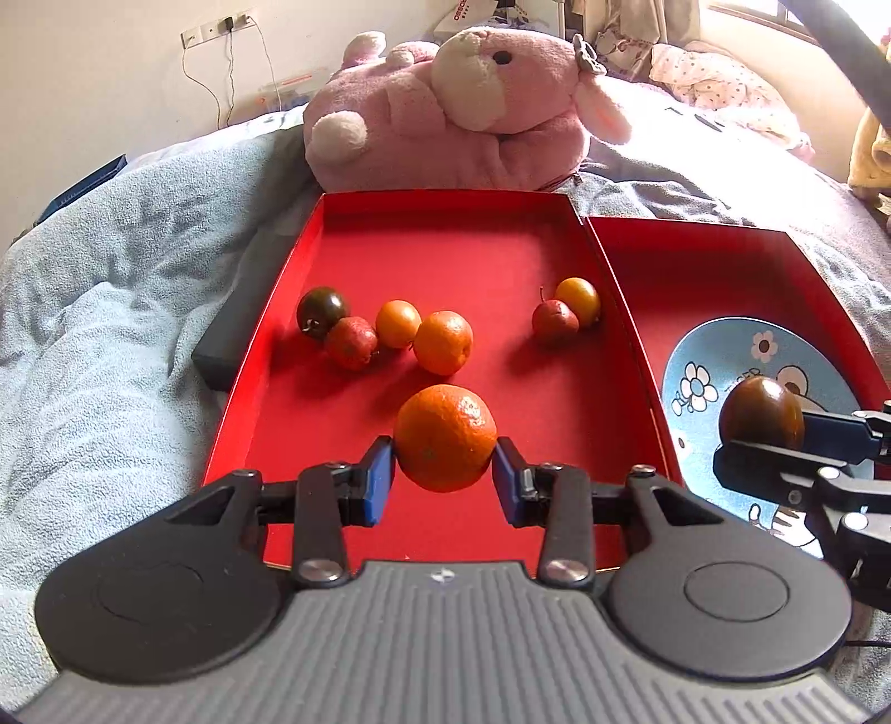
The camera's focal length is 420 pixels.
Sorting by position in the frame with the lowest in the image listed first, which of the dark tomato at [322, 311] or the pink plush toy at [463, 112] comes first?
the dark tomato
Say someone nudges the dark flat box at [234, 334] straight toward the middle of the picture. Would it slide right or left?
right
From the viewpoint of someone looking back toward the camera, is the pink plush toy at [463, 112] left of the dark tomato at [322, 311]?
yes
If a robot cleared objects in order of distance from the camera, farthest first, would the orange mandarin at [446, 438] be cleared before the red fruit at [352, 343]?
no
If the pink plush toy at [463, 112] were shoved straight away from the dark tomato at [322, 311], which way would it slide in the camera's view, right or left?
right
In a depth map where nearer surfaces are rendered brighter, which of the pink plush toy at [463, 112] or the dark tomato at [322, 311] would appear darker?
the pink plush toy
